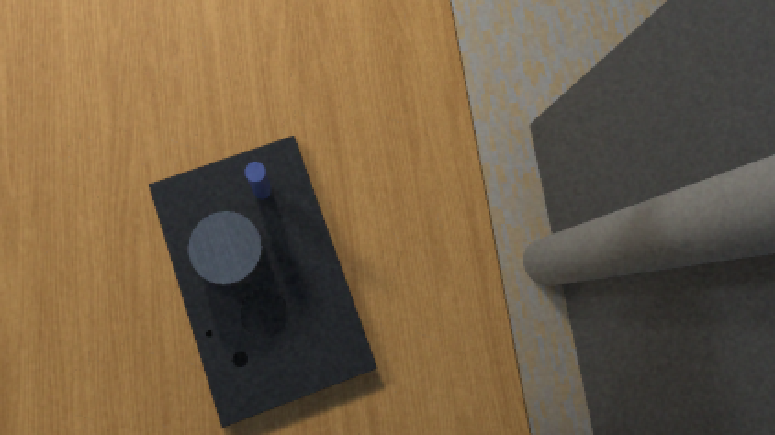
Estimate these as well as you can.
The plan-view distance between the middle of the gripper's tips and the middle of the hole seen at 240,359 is 6.5 centimetres.
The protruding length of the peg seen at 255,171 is 6.4 centimetres.
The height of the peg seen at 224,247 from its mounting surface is 3.8 centimetres.
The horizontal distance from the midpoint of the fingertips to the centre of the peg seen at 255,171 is 13.9 centimetres.
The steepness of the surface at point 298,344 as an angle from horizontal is 0°.
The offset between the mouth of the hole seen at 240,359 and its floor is 0.9 centimetres.
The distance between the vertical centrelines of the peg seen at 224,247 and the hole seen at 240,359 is 7.6 centimetres.
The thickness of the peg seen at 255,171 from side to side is 1.4 centimetres.
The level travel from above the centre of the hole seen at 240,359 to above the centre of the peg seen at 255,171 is 12.4 centimetres.
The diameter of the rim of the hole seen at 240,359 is 1.1 centimetres.
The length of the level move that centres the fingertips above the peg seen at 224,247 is 11.0 centimetres.
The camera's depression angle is 79°.
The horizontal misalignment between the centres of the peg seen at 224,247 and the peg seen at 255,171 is 5.2 centimetres.
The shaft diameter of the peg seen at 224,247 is 5.0 centimetres.
